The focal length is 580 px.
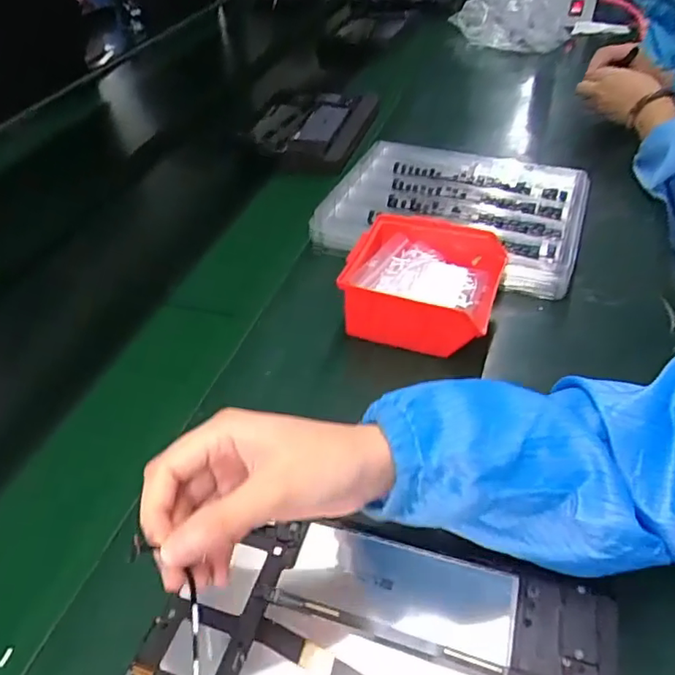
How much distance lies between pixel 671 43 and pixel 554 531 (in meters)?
1.460

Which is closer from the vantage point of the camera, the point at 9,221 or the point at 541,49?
the point at 9,221

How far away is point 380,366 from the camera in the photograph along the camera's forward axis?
21.23 inches

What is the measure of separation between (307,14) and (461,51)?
0.493 metres

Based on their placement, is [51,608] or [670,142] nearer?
[51,608]

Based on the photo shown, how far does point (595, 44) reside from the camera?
1210 millimetres

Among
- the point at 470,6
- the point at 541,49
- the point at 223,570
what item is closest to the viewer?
the point at 223,570

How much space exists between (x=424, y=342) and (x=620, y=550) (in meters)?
0.242

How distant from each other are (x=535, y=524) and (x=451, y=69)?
1.072 meters

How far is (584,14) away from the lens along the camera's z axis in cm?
124.7

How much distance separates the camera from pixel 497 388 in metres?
0.346

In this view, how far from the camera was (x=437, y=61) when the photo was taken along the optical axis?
119.6cm

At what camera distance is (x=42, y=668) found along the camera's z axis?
35.5cm

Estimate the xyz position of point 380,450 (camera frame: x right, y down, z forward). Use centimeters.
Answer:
(2.2, 5.7, 29.3)

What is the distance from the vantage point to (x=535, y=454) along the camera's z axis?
1.050 ft

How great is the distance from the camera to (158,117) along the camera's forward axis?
1.312 metres

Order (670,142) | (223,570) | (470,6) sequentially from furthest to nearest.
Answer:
(470,6) > (670,142) > (223,570)

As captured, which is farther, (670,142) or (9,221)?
(9,221)

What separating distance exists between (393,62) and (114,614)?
3.732ft

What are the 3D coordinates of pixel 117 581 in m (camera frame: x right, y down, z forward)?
(-0.144, 0.160, 0.379)

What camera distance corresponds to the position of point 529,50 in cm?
114.3

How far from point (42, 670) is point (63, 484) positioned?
0.424ft

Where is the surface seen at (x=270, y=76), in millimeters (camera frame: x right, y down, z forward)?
(-154, -601, 1330)
